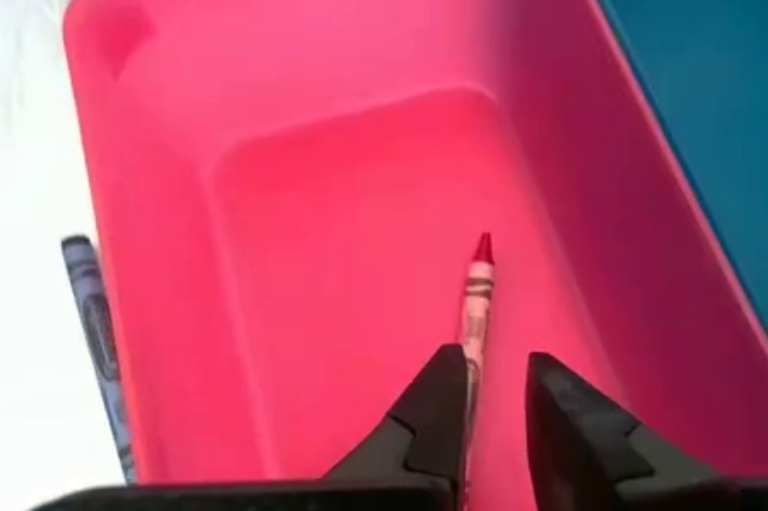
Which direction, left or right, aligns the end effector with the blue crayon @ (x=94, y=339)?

left

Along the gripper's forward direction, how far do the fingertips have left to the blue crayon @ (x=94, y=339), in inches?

Approximately 2.5 inches.

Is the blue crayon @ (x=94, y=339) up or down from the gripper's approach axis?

Move the gripper down.

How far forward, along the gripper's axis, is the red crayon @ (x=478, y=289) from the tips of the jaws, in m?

0.076 metres or so.

